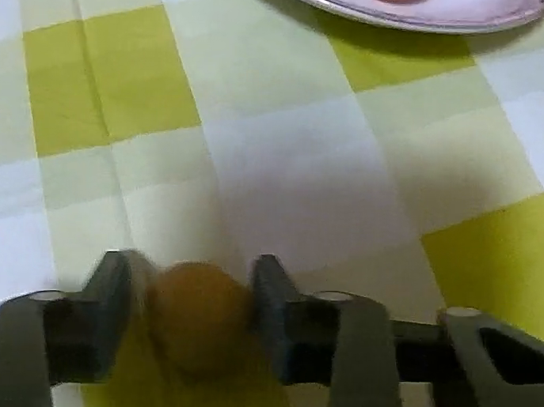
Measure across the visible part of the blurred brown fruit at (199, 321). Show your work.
Real span ≈ 3.3 cm
Endpoints: (199, 261), (199, 378)
Span in the image = 378 - 261 = 117 px
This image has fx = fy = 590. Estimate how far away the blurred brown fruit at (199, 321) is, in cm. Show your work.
Distance = focal length · real span / span in the image = 590 · 3.3 / 117 = 16.6 cm
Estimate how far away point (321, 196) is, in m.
0.189
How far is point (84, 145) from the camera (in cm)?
19.6
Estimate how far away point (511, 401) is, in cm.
6.5
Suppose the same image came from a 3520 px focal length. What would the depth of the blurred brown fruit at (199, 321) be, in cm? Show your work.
Distance = focal length · real span / span in the image = 3520 · 3.3 / 117 = 99.3 cm
